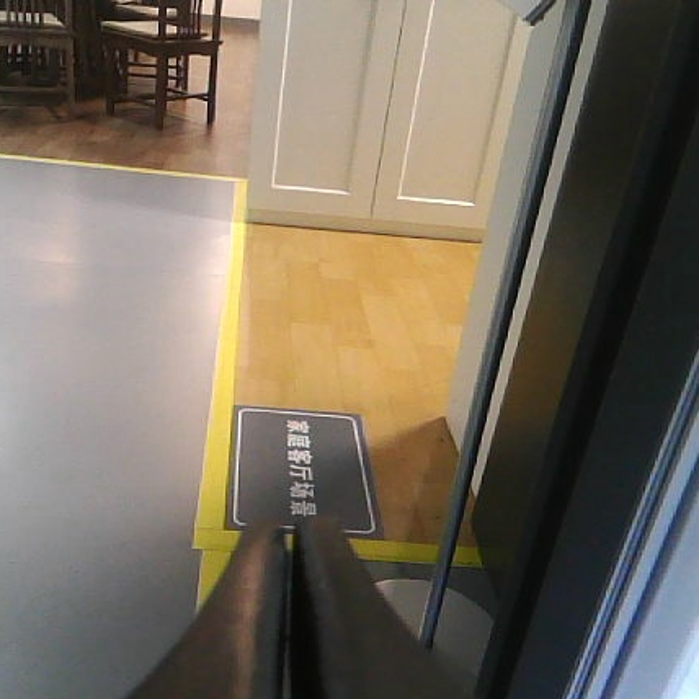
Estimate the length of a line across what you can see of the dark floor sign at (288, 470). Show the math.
Physical size ≈ 29.9 cm
Endpoints: (232, 466), (371, 476)
Size in the image = √((371 - 232)² + (476 - 466)²) = 139 px
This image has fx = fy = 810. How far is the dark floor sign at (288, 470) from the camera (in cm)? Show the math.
Distance from the camera = focal length × physical size / size in the image = 810 × 29.9 / 139 = 174.2 cm
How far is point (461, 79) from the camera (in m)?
3.014
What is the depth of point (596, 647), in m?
0.465
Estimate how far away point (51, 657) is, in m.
1.247
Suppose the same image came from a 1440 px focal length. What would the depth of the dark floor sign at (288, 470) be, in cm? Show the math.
Distance from the camera = focal length × physical size / size in the image = 1440 × 29.9 / 139 = 309.8 cm
